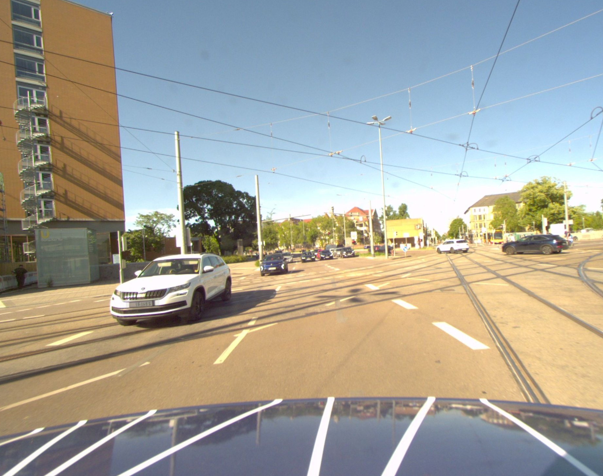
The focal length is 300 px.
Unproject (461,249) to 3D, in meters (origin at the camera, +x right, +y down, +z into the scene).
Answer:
(17.95, 1.26, 31.33)

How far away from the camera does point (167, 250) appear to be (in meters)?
54.0

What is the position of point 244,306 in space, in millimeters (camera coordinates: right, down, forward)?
(-1743, 2200, 9596)

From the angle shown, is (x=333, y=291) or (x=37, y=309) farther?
(x=37, y=309)

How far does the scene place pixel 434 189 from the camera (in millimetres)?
20957

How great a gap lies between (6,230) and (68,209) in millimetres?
9470

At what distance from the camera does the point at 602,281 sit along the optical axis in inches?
366

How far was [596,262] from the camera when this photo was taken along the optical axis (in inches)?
579

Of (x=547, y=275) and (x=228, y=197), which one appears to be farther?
(x=228, y=197)

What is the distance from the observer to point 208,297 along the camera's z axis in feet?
27.5

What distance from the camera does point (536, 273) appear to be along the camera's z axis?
12.5 metres

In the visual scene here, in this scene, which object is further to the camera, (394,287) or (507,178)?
(507,178)

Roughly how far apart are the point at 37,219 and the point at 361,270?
1753 inches

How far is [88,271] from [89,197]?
1069 inches

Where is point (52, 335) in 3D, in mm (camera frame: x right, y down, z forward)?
(-5948, 2383, 7781)

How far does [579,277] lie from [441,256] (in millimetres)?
19478

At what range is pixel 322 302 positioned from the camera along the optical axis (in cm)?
905

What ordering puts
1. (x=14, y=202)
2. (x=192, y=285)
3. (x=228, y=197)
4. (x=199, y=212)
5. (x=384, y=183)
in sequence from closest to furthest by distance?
(x=192, y=285), (x=384, y=183), (x=14, y=202), (x=228, y=197), (x=199, y=212)

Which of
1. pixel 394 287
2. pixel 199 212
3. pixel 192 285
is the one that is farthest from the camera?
pixel 199 212

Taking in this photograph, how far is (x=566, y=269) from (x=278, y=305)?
1381 centimetres

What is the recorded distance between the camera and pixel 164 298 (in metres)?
6.83

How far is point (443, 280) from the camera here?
12346mm

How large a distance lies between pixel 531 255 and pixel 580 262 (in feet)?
26.5
